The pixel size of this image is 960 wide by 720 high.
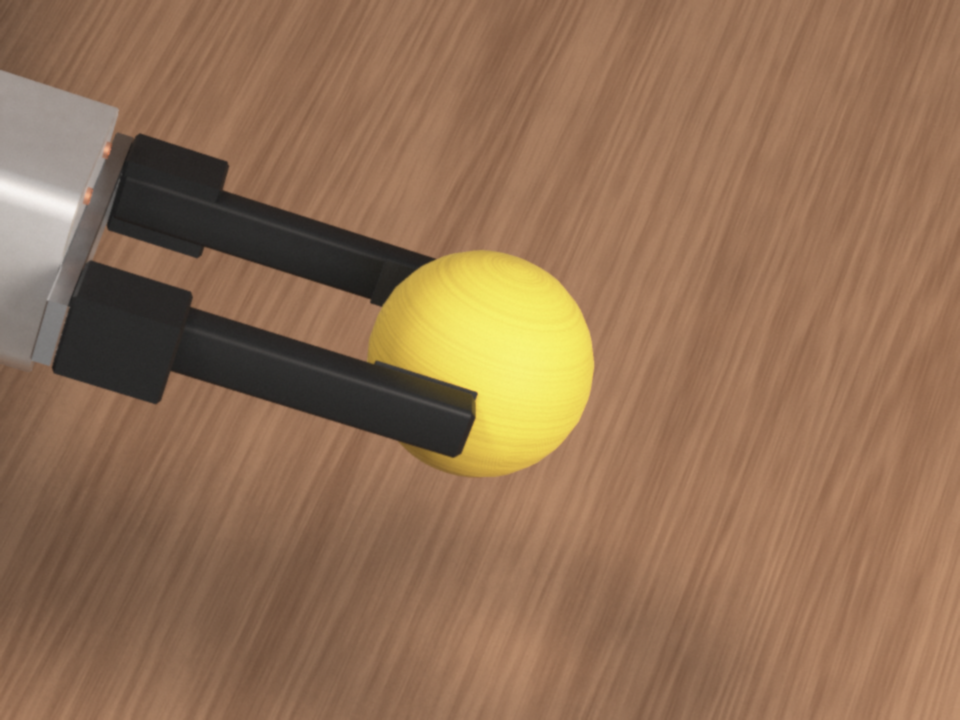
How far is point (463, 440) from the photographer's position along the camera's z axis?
1.988ft

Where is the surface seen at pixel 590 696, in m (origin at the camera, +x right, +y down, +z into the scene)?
(0.045, 0.137, 0.894)

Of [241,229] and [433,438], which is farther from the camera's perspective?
[241,229]

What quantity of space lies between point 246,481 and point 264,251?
29.0 cm

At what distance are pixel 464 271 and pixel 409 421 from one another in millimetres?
51

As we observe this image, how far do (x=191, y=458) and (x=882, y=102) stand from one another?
365 mm

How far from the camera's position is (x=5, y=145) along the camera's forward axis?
0.598m

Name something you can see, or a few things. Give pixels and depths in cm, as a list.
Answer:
- ball (492, 353): 61.5 cm

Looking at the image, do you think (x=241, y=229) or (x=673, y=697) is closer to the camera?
(x=241, y=229)

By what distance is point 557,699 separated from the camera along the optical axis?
0.894 meters

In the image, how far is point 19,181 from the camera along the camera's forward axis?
58.4 cm

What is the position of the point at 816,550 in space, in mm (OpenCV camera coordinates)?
(141, 80, 925)

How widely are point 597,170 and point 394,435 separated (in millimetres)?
437

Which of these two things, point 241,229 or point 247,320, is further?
point 247,320

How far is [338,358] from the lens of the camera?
0.603 m

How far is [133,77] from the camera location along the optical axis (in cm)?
105.1

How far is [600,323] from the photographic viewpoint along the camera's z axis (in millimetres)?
980

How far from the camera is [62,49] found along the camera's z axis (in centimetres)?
105.9
